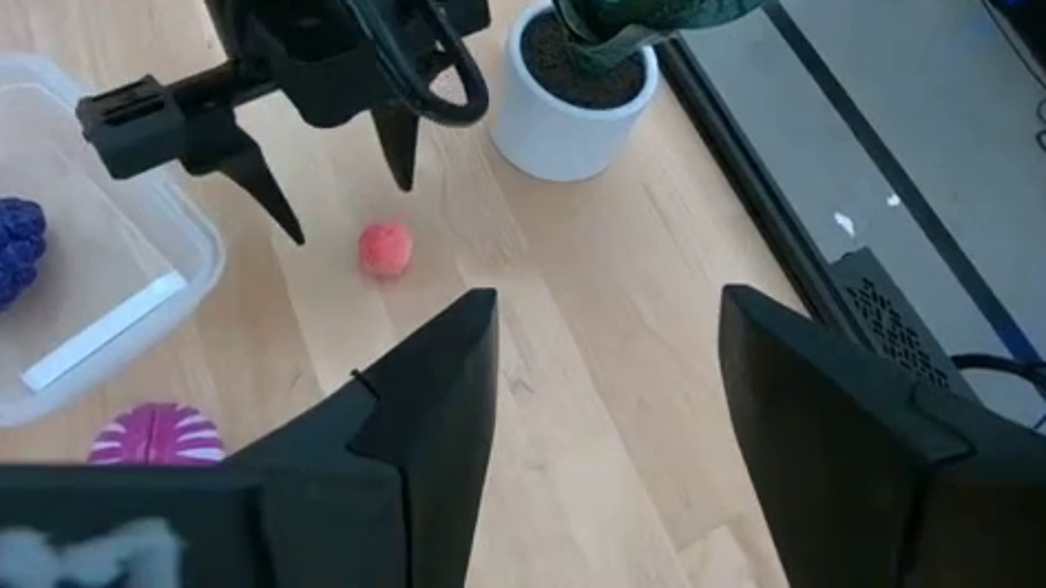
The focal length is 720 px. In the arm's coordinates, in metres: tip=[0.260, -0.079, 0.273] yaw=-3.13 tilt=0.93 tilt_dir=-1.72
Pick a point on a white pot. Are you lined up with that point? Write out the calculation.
White pot: at (569, 113)
Where the gripper would land, going straight down: (432, 532)
Offset right in the image ≈ 0.053 m
Offset up in the image ≈ 0.212 m
Image right, in the arm's axes = (cos(yaw), sin(yaw)) = (cos(-3.13), sin(-3.13)) = (-1.000, -0.012)
Image up, in the arm's axes = (-sin(yaw), cos(yaw)) = (0.012, -1.000)
Move = offset right × image right + offset up × image up = 0.053 × (-1.000, -0.012) + 0.212 × (0.012, -1.000) = (-0.050, -0.213) m
Goal = tip + move = (0.260, -0.079) + (-0.050, -0.213) = (0.210, -0.292) m
Distance to move = √((-0.050)² + (-0.213)²) = 0.219 m
Lined up (within 0.02 m)? 0.219 ≥ 0.02, so no
